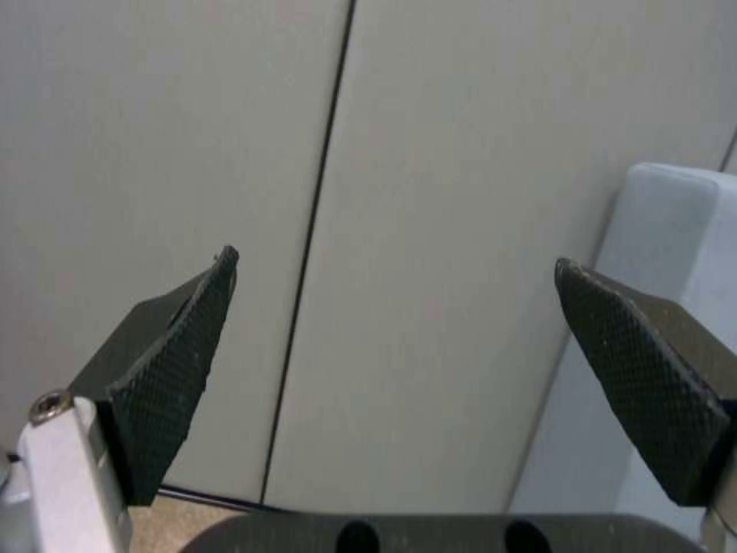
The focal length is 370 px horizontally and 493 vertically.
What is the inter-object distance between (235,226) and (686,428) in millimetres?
470

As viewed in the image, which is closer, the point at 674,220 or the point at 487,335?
the point at 674,220

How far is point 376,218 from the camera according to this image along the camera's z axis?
490mm

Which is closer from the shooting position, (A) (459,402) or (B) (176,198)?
(B) (176,198)

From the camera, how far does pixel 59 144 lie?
1.427 feet

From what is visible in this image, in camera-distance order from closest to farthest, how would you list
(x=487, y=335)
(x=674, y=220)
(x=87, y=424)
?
(x=87, y=424) < (x=674, y=220) < (x=487, y=335)

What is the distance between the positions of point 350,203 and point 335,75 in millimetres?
116

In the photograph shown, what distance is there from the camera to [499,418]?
57.8 centimetres

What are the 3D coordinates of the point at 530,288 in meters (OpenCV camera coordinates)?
(0.230, 0.012, 0.530)

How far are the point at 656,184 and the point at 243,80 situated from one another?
49.1 centimetres

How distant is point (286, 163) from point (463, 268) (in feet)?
0.838

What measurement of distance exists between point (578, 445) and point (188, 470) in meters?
0.543

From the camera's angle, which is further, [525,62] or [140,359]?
[525,62]

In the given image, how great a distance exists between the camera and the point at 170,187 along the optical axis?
45.8cm

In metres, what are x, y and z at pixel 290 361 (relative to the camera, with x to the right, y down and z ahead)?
(-0.108, 0.089, 0.528)

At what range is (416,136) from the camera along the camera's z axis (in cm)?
46.9

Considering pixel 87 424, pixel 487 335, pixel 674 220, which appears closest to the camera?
pixel 87 424

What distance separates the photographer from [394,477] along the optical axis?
23.19 inches

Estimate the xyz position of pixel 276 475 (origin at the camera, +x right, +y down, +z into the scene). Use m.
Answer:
(-0.138, 0.227, 0.571)

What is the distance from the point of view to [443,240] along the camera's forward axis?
50.4cm

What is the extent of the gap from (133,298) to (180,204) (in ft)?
0.378

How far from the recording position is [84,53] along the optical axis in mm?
416

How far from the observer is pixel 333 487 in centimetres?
58.4
